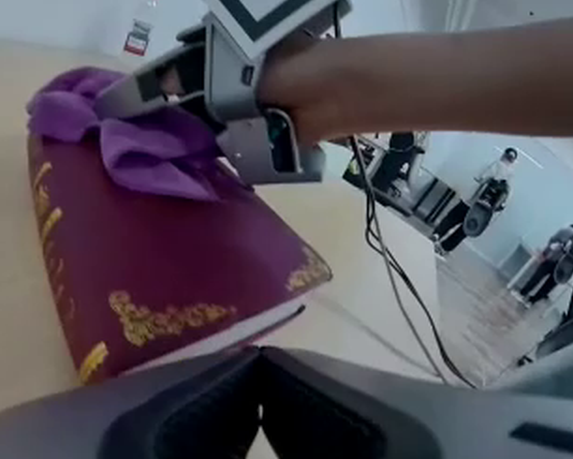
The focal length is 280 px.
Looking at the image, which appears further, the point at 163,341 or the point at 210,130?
the point at 210,130

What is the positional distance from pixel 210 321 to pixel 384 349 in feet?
0.654

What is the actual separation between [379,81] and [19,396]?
245 millimetres

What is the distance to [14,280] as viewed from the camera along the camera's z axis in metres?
0.118

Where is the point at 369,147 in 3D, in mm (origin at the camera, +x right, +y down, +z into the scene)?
(923, -889, 2970)

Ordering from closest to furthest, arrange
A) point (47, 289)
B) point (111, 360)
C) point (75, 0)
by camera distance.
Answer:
point (111, 360)
point (47, 289)
point (75, 0)

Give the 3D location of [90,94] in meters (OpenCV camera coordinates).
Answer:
(-0.156, -0.108, 0.179)

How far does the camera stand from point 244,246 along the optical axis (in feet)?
0.578

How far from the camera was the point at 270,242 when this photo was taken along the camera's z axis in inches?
7.53

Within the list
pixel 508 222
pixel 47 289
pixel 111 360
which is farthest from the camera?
pixel 508 222

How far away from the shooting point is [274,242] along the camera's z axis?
193 millimetres

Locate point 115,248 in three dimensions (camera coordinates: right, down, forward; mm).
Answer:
(-86, 11, 127)

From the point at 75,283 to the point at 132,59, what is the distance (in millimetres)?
825

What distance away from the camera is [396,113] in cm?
16.2

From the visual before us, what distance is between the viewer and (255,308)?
0.473 ft

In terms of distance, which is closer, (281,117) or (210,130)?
(281,117)

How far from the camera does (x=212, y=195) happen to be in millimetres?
199

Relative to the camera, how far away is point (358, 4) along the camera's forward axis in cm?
165.2

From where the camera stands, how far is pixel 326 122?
0.583 ft

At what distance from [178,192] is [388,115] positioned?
14.4cm

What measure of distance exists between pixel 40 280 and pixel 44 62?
0.572 meters

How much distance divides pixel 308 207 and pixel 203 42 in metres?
0.315

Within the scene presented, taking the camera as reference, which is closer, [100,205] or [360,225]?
[100,205]
